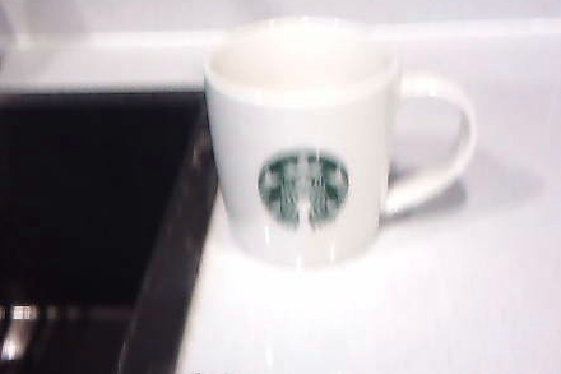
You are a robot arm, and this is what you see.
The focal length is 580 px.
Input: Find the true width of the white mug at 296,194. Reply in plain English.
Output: About 11.8 centimetres across.
